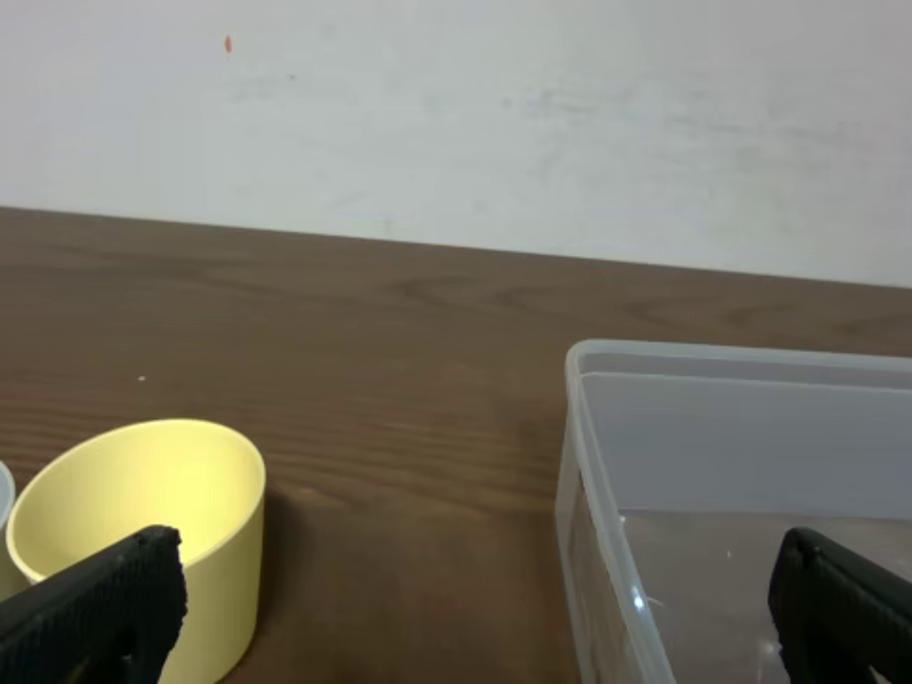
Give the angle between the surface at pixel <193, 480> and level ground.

~80°

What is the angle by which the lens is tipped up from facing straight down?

~58°

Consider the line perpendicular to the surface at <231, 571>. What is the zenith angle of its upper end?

~83°

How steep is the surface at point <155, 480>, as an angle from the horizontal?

~80°

